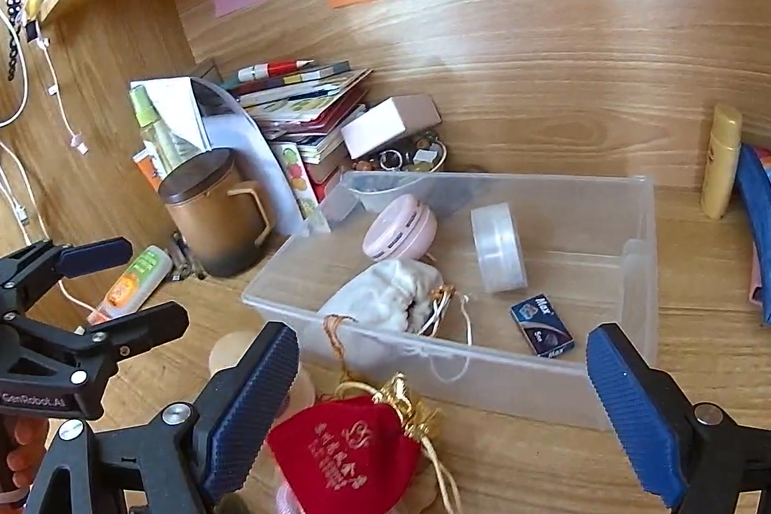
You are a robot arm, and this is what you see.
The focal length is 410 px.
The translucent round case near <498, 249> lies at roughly 0.278 metres from the camera.
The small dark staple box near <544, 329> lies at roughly 0.268 metres from the camera.
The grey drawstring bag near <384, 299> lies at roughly 0.269 metres from the camera.
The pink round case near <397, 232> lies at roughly 0.312 metres from the camera.
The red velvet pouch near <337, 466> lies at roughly 0.165 metres from the camera.
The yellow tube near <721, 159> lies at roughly 0.290 metres from the camera.
